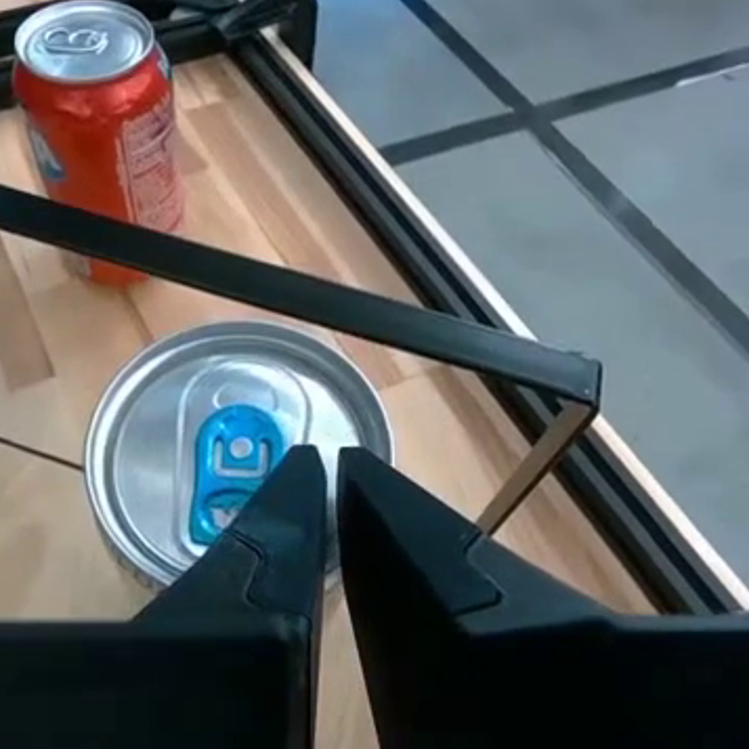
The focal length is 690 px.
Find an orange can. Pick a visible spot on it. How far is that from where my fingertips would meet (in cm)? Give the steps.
Where the fingertips would meet: at (342, 487), depth ≈ 10.9 cm
Orange can: at (89, 68), depth ≈ 26.5 cm
Ahead = object depth - fingertip depth = 26.5 - 10.9 = 15.6 cm
Right of the fingertips ≈ -8.3 cm
Down from the fingertips ≈ -13.5 cm
Distance = √(ahead² + right² + down²) = √(15.6² + (-8.3)² + (-13.5)²) = 22.2 cm
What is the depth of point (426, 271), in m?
0.351
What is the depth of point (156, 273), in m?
0.136
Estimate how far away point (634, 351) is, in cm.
140.0
